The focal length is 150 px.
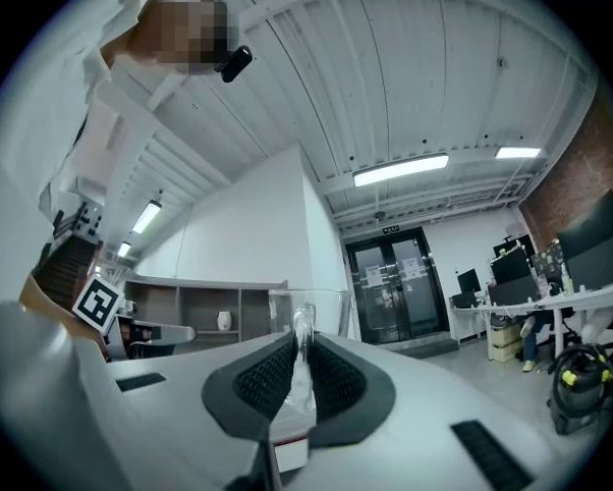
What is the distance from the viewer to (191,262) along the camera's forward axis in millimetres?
1596

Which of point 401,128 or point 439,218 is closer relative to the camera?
point 401,128

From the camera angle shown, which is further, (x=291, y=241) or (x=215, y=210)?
(x=215, y=210)

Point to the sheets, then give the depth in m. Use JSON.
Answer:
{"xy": [374, 274], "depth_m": 3.311}

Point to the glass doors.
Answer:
(402, 296)

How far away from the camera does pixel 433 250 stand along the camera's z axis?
2864 mm

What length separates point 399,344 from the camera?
97.05 inches

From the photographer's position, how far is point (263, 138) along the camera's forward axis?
4.954 ft

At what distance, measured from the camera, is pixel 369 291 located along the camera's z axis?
3.220m

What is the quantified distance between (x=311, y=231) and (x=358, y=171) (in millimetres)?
995

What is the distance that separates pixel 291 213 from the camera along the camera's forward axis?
1221 mm

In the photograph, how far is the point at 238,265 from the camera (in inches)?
48.97

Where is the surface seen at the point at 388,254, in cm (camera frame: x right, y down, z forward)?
(191.3, 19.0, 334.0)

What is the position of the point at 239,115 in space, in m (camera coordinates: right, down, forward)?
(-0.668, -1.318, 1.233)

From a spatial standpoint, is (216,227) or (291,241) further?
(216,227)

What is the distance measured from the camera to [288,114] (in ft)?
4.291

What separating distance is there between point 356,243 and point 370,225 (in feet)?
2.056

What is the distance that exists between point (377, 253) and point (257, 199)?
3.003 meters

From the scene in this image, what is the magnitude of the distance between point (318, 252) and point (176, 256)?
2078mm

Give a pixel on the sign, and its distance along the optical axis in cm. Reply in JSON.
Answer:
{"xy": [392, 230], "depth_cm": 277.3}
